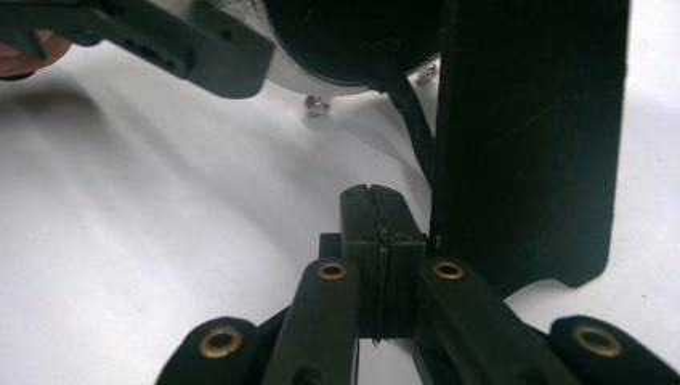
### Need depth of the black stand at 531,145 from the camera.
9.7 centimeters.

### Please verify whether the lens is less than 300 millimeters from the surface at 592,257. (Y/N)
Y.

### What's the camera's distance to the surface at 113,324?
11.3 centimeters.

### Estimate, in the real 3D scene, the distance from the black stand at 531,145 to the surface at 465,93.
2.7 centimeters.

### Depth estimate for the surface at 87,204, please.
14.0 centimeters.

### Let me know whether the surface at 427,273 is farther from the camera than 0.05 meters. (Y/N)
Y.

